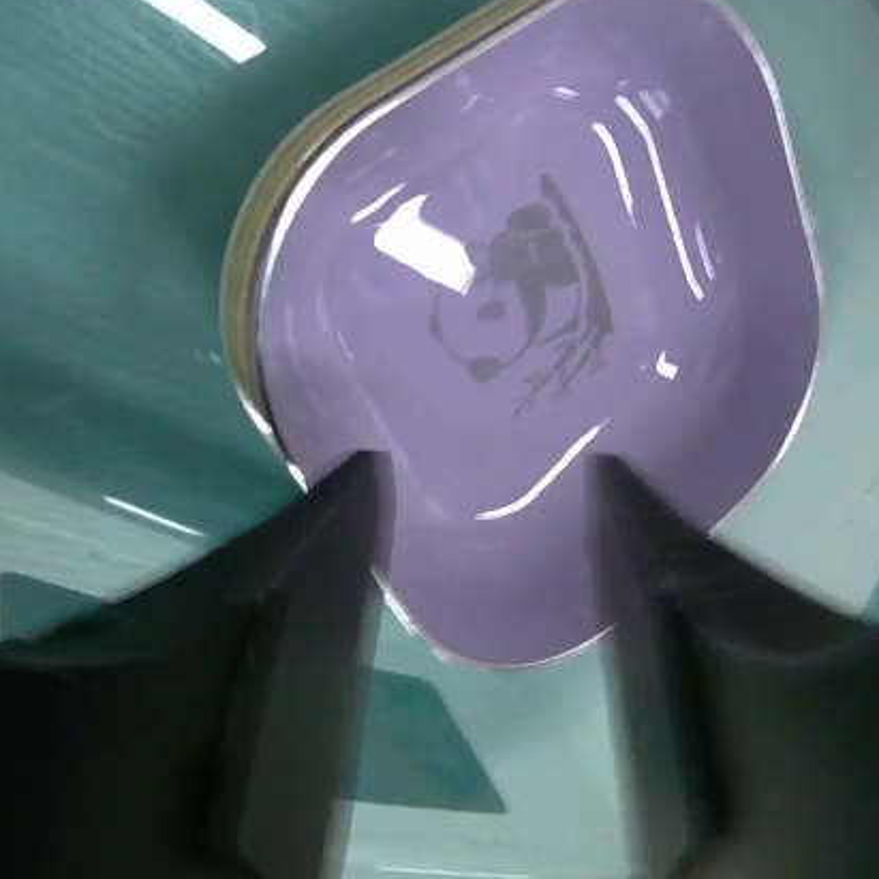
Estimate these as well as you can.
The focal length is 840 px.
If the camera stays put, does the teal plastic bin at pixel (48, 150) need to go right or left to end up horizontally centred?
A: left
B: right
Answer:
B
Looking at the picture, is the purple plate at pixel (542, 259) to the right or to the left of the fingertips?
A: left
B: right
Answer:
B
